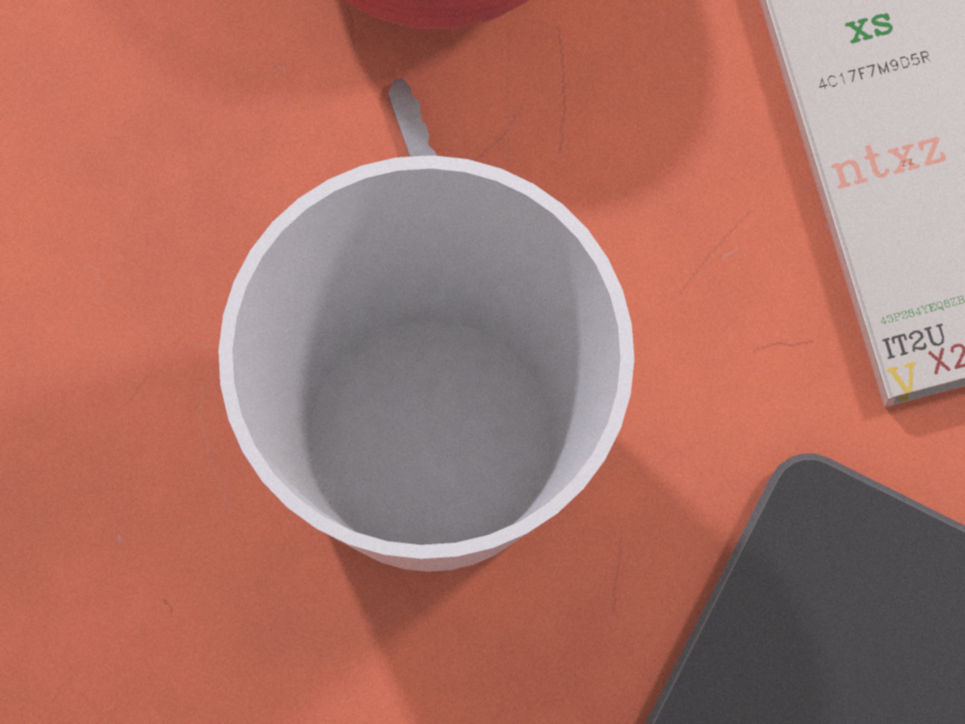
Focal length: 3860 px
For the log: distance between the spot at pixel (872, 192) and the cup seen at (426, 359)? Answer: Roughly 11.5 centimetres.
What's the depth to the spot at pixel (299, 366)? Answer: Roughly 90.5 centimetres.
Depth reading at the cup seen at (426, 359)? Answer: Roughly 92.9 centimetres.
